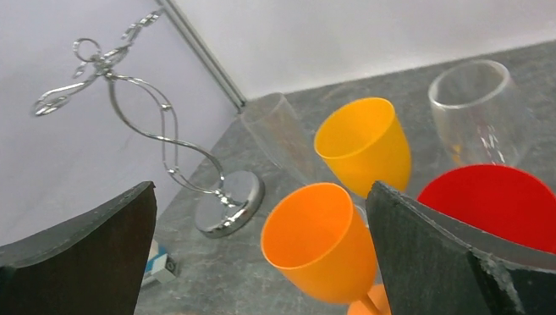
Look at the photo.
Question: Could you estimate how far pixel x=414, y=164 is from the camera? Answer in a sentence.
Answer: Pixel x=414, y=164 is at a depth of 0.510 metres.

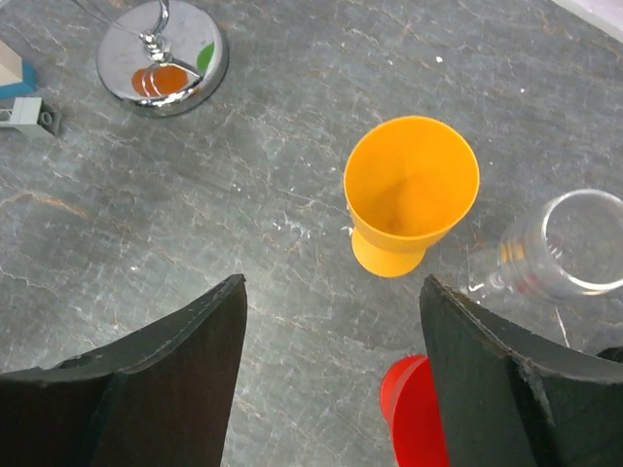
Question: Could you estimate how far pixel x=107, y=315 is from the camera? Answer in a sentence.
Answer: Pixel x=107, y=315 is at a depth of 0.423 metres.

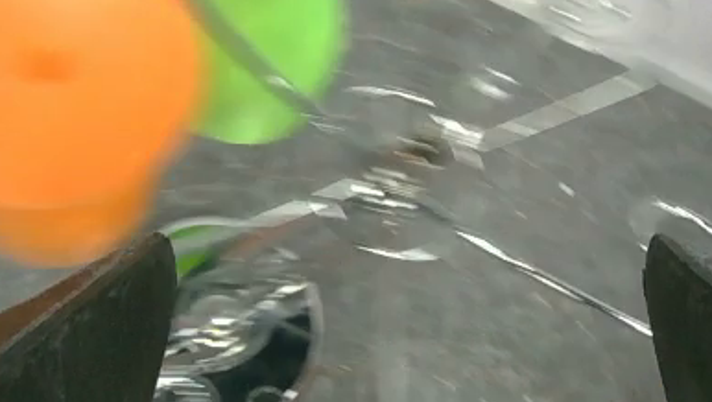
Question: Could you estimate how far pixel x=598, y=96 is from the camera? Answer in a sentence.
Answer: Pixel x=598, y=96 is at a depth of 0.706 metres.

